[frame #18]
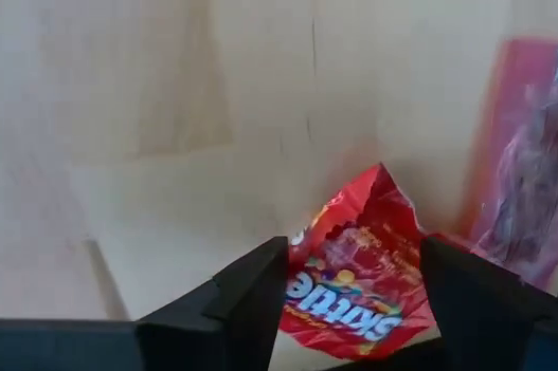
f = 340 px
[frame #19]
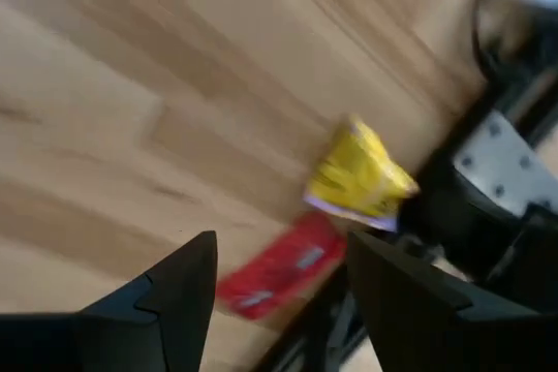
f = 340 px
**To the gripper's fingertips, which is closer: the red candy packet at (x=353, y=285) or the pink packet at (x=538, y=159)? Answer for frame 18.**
the red candy packet

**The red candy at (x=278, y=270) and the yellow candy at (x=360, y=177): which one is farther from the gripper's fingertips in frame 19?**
the red candy

